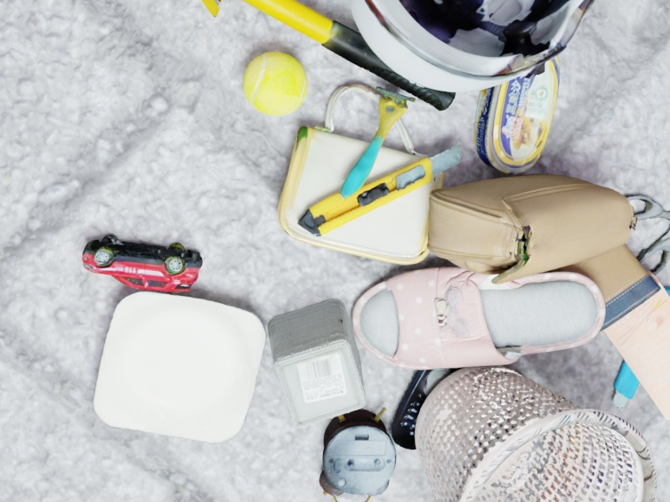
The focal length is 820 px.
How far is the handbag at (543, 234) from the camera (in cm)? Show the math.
Edges: (428, 240), (632, 209)
Real size across the line of sight ≈ 21.1 cm
Size in pixels = √((632 - 428)² + (240 - 209)²) = 206 px
Distance = focal length · real size / size in pixels = 820 · 21.1 / 206 = 84.0 cm
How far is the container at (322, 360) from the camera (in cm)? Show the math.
Edges: (302, 308), (331, 417)
Real size across the line of sight ≈ 12.0 cm
Size in pixels = √((331 - 302)² + (417 - 308)²) = 113 px
Distance = focal length · real size / size in pixels = 820 · 12.0 / 113 = 87.1 cm
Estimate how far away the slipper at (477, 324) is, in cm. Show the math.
Edges: (351, 317), (604, 317)
Real size across the line of sight ≈ 27.4 cm
Size in pixels = 604 - 351 = 253 px
Distance = focal length · real size / size in pixels = 820 · 27.4 / 253 = 88.8 cm
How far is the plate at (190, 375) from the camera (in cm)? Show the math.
Edges: (102, 351), (257, 378)
Real size across the line of sight ≈ 16.9 cm
Size in pixels = √((257 - 102)² + (378 - 351)²) = 157 px
Distance = focal length · real size / size in pixels = 820 · 16.9 / 157 = 88.3 cm
